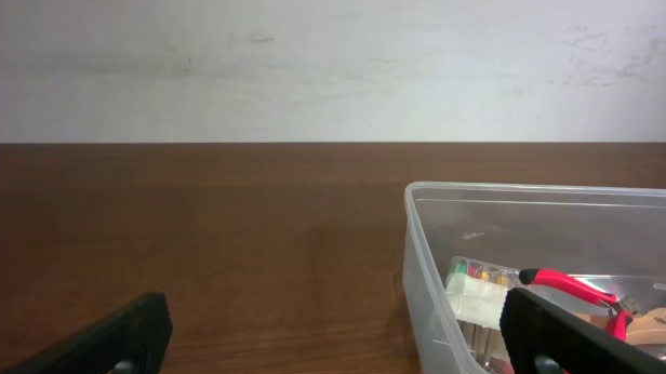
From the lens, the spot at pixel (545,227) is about 0.324 meters away.
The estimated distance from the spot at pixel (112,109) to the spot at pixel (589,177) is 0.784 meters.
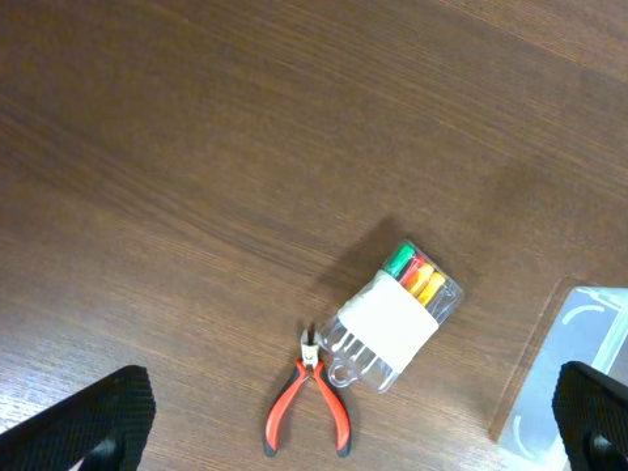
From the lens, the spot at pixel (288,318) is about 0.367 meters away.
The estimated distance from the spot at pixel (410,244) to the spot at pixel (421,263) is 0.019 meters.
